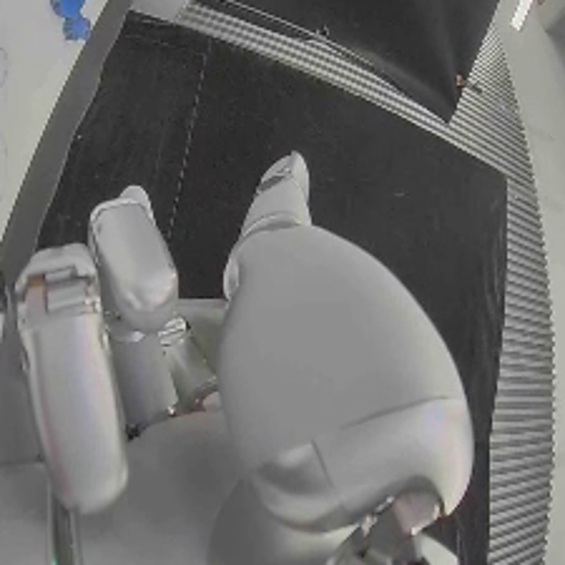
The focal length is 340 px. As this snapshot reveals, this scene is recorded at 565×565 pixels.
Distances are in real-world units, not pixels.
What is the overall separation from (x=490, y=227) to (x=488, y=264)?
11.8 centimetres

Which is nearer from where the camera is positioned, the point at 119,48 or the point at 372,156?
the point at 119,48

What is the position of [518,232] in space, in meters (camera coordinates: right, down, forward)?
(0.964, -0.125, 1.212)

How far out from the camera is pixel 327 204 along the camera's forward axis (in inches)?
36.25

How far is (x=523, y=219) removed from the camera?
124.2cm

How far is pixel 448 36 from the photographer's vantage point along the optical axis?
3.315 feet

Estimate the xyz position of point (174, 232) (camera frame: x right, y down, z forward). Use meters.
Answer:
(-0.261, -0.094, 0.792)

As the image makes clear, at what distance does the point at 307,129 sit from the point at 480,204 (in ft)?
2.237

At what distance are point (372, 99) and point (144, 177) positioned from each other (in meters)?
0.772

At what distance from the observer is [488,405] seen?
3.336ft

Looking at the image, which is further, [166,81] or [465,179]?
[465,179]

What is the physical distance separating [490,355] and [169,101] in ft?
3.891

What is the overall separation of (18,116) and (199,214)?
2.040 ft

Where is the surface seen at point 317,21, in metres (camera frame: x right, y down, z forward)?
(0.129, -0.661, 0.954)

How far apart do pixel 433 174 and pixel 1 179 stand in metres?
1.137

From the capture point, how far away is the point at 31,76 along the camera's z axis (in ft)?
0.646

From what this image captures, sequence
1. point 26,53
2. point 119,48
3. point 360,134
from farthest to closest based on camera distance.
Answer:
point 360,134, point 119,48, point 26,53

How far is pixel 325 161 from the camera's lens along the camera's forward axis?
36.84 inches

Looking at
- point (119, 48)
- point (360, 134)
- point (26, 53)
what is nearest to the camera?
point (26, 53)

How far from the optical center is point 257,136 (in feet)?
2.909

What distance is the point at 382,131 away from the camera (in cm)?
101.1

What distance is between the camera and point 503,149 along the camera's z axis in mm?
1303

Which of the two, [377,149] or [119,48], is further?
[377,149]
